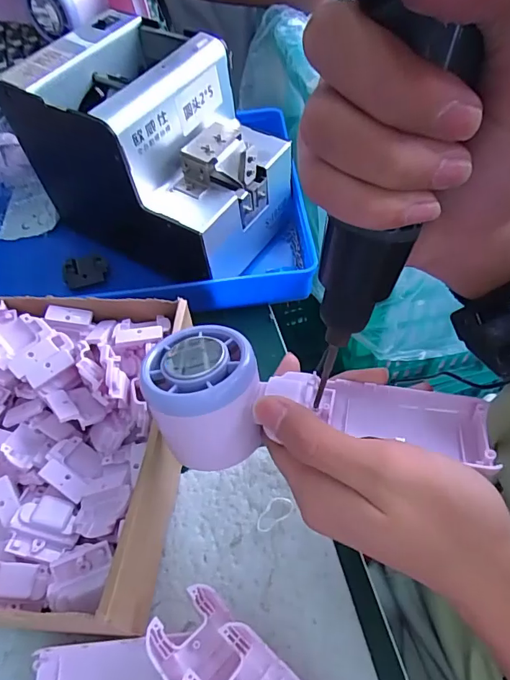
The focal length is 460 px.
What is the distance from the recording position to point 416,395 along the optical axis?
230 millimetres

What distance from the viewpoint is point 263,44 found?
1.846ft

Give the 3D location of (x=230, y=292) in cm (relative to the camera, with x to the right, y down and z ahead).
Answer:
(-1.9, -3.8, 37.5)

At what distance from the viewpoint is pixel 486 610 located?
0.18 m

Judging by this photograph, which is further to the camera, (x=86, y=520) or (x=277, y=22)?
(x=277, y=22)

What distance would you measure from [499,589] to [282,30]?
22.74 inches

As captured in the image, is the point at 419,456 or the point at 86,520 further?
the point at 86,520

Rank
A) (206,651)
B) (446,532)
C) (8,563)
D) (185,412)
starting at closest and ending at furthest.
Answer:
(446,532) < (185,412) < (206,651) < (8,563)

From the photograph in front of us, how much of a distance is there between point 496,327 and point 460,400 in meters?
0.04

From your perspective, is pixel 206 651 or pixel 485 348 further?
pixel 206 651

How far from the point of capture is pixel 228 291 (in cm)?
37.4

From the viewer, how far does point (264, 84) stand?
0.59 m

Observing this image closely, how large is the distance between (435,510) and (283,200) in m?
0.31

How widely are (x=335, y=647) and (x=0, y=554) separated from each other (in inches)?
7.66

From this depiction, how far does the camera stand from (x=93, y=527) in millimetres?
275

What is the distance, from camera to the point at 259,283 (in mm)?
371

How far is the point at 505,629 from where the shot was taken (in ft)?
0.60

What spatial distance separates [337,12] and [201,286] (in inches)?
9.97

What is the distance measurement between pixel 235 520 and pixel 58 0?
459 millimetres

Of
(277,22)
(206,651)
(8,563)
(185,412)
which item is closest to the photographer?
(185,412)

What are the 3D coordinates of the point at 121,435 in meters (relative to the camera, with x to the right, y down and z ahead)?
(-0.084, 0.060, 0.297)

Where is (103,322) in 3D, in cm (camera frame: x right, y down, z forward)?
(-10.8, -1.3, 33.7)

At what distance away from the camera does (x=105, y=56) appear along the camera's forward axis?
0.36 m
